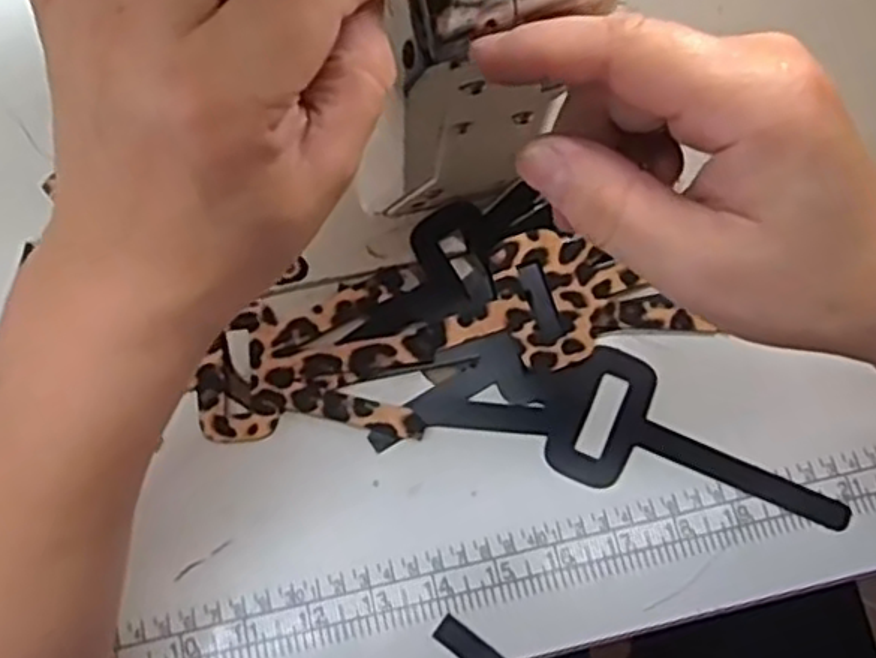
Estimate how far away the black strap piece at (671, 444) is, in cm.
37.4
